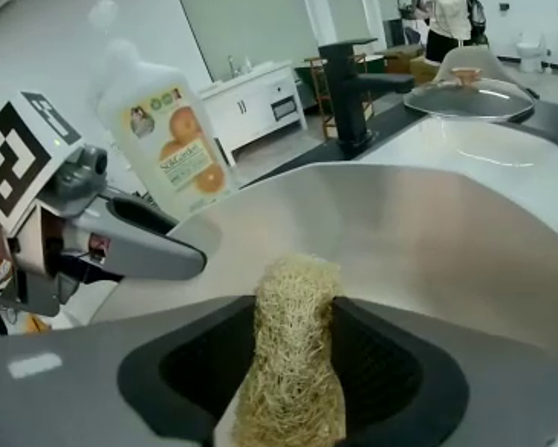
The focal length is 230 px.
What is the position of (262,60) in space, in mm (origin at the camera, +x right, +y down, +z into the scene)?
(-232, -1924, 2314)

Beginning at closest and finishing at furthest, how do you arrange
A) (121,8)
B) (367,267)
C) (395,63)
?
(367,267) < (121,8) < (395,63)

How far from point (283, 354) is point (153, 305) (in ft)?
0.446

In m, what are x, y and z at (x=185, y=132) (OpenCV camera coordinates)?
(-0.103, -0.095, 0.227)

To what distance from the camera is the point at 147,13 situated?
1567 mm

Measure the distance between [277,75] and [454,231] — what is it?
7.900 feet

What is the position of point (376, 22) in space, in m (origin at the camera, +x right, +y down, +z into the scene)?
(1.421, -2.911, 2.397)

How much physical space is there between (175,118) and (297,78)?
8.654ft

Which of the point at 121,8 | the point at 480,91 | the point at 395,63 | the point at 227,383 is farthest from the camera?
the point at 395,63

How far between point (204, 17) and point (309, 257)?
9.590 feet

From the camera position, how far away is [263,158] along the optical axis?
7.395ft

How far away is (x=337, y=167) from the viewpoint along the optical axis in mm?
189

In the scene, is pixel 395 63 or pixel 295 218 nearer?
pixel 295 218

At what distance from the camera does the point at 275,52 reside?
2.316 metres

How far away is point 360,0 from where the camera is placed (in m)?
2.208

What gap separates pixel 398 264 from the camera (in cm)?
18.4

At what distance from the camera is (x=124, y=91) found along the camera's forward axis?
0.582 feet

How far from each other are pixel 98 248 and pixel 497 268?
26.6 centimetres

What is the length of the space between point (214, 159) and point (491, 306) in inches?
11.64

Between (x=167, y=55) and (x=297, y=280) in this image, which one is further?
(x=167, y=55)

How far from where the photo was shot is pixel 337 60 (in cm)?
29.1

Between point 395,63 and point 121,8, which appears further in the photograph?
point 395,63

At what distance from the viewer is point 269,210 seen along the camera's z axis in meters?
0.213
